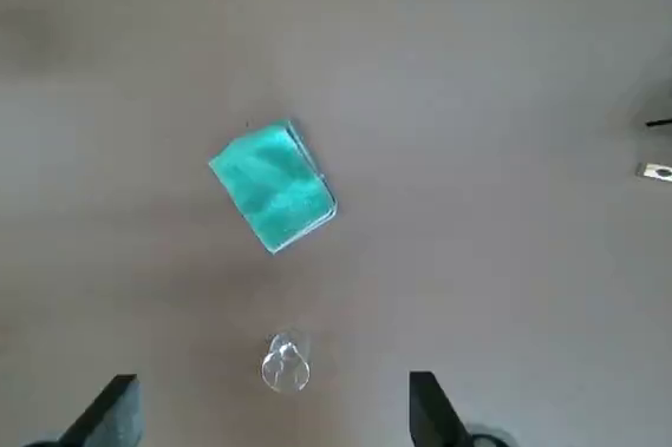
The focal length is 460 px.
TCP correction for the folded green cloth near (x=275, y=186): 0.029m left, 0.041m up
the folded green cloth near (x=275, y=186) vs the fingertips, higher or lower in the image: higher
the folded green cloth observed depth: 0.587m
